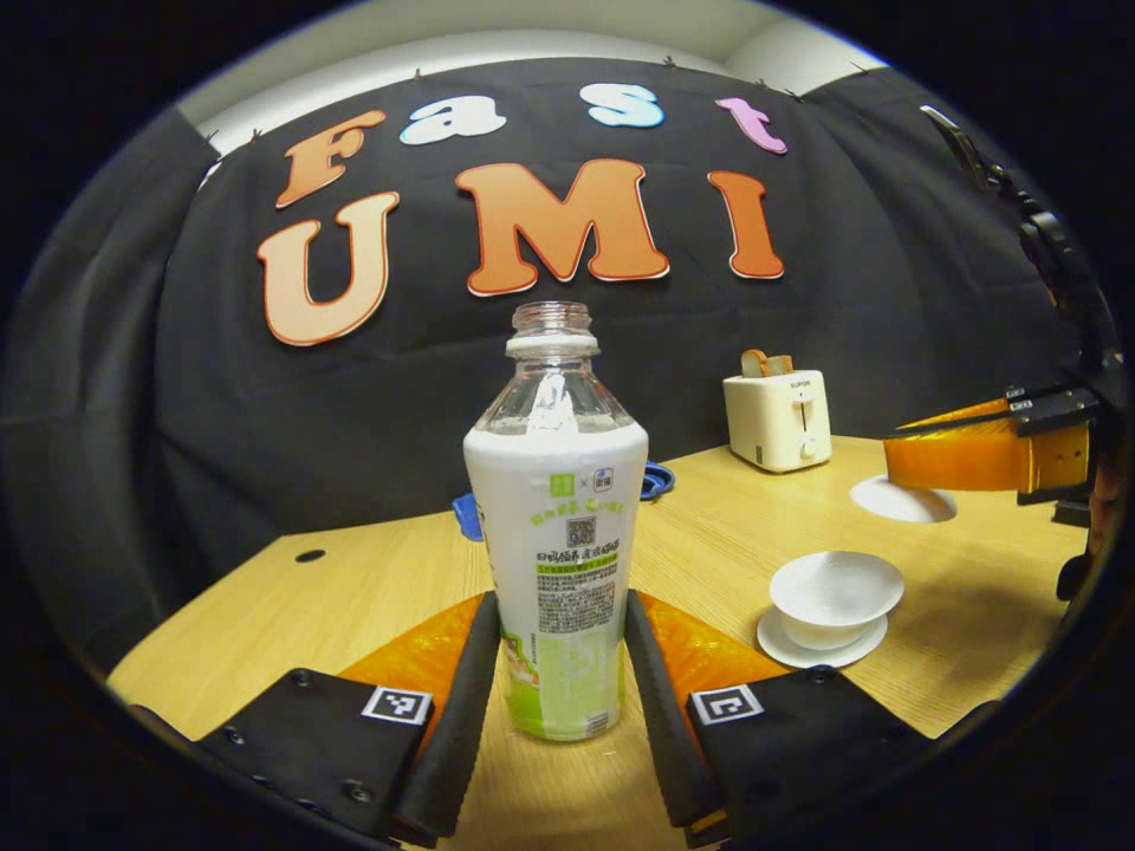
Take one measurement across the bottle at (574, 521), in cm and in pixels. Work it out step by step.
Physical size ≈ 4.5 cm
Edges: (478, 512), (633, 528)
Size in the image = √((633 - 478)² + (528 - 512)²) = 156 px
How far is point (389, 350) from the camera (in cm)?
50.8
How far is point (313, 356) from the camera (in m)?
0.481
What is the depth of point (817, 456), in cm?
45.2
